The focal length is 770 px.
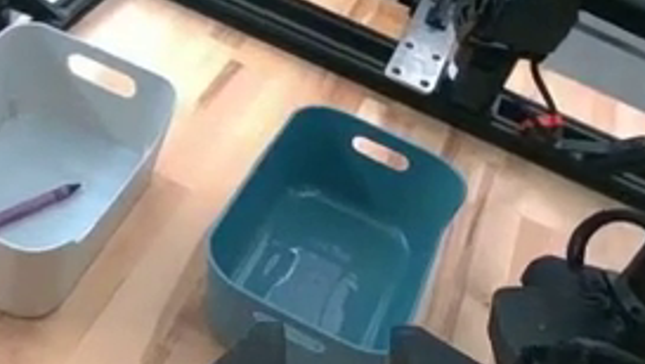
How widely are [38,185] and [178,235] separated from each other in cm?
11.0

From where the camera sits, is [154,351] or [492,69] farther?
[492,69]

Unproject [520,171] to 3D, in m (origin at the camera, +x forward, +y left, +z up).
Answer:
(0.756, -0.190, 0.009)

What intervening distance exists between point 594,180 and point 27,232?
532 millimetres

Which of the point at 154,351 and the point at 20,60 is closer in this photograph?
the point at 154,351

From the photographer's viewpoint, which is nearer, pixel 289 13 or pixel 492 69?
pixel 492 69

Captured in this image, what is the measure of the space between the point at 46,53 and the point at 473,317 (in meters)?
0.39

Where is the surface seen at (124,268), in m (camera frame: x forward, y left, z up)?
(0.534, 0.142, -0.061)

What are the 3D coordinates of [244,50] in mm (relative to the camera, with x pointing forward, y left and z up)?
(759, 78, 128)

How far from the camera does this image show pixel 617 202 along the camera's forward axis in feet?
2.52

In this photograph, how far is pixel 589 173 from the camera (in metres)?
0.77

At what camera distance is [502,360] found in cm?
45.2

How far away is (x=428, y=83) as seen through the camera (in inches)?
30.35

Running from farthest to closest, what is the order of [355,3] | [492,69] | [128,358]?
[355,3] → [492,69] → [128,358]

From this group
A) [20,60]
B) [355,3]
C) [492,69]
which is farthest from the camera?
[355,3]

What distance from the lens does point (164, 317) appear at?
515 millimetres

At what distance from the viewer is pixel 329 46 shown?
779 millimetres

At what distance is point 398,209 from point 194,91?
218mm

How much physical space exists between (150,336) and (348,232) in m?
0.19

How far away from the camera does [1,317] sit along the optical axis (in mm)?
475

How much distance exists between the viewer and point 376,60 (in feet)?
2.59

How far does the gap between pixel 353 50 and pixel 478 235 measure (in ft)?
0.78

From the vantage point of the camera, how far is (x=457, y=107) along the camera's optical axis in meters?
0.77
